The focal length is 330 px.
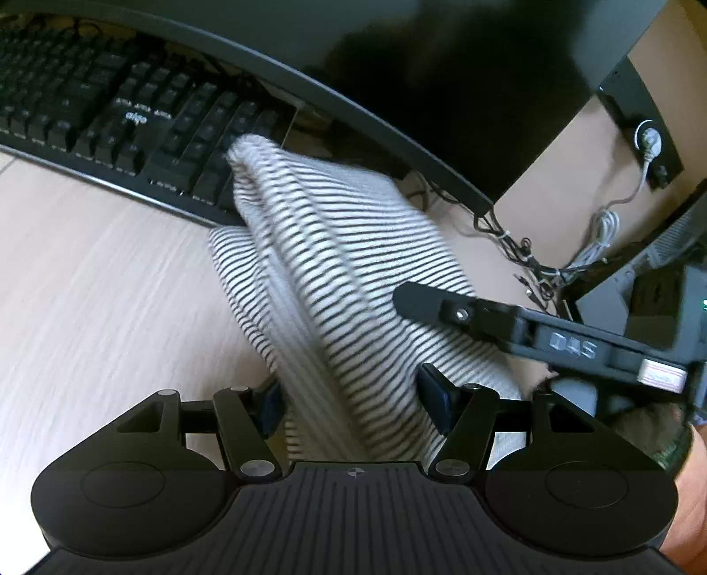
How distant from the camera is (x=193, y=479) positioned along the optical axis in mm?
54

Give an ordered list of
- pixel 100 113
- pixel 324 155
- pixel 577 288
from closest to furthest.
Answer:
pixel 100 113 < pixel 324 155 < pixel 577 288

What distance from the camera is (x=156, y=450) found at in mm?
60

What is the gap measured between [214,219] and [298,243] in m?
0.083

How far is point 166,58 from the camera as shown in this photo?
7.10 inches

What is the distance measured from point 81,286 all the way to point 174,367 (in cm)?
7.1

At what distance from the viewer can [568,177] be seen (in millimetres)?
421

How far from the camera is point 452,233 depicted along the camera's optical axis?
41.9 cm

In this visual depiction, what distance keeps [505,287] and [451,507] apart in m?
0.426

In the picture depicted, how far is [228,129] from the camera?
0.199 meters

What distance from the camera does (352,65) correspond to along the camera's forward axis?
6.81 inches

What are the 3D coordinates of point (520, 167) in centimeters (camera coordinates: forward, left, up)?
(21.8, -12.7, 9.8)

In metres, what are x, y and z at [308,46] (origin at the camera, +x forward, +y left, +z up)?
(0.163, 0.029, 0.155)

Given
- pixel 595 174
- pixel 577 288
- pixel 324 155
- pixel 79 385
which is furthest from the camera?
pixel 577 288

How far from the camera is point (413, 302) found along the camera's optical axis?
0.523 feet

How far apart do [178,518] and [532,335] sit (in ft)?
0.493

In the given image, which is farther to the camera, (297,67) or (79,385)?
(297,67)

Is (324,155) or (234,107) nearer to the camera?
(234,107)

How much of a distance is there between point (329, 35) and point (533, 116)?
15.1cm

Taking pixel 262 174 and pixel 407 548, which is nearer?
pixel 407 548

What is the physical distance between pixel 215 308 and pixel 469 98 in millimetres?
210

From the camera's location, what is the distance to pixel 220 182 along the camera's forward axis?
191mm

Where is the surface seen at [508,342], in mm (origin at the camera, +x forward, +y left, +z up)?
(139, -70, -21)
